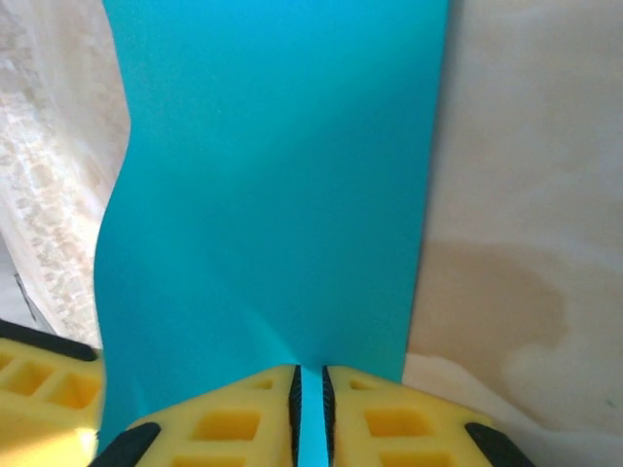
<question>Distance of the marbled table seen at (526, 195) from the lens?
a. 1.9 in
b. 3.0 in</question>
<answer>a.</answer>
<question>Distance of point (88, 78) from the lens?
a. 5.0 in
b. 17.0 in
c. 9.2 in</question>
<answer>a.</answer>
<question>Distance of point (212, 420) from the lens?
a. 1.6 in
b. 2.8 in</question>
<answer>b.</answer>
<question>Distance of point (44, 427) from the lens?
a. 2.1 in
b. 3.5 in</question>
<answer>b.</answer>
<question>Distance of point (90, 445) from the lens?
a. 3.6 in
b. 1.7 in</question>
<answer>a.</answer>
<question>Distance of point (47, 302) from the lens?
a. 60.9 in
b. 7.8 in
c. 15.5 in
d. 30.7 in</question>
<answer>c.</answer>
